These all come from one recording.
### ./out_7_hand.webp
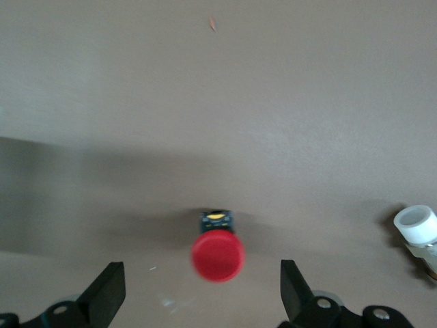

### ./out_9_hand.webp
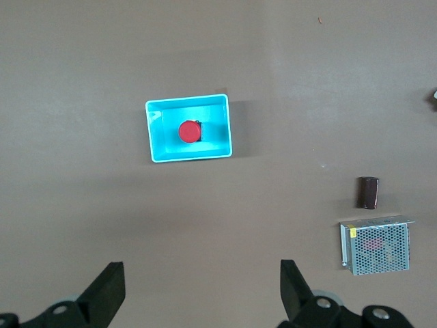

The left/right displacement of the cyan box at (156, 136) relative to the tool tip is 11.1 centimetres to the left.
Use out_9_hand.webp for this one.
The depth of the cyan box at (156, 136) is 49.8 centimetres.
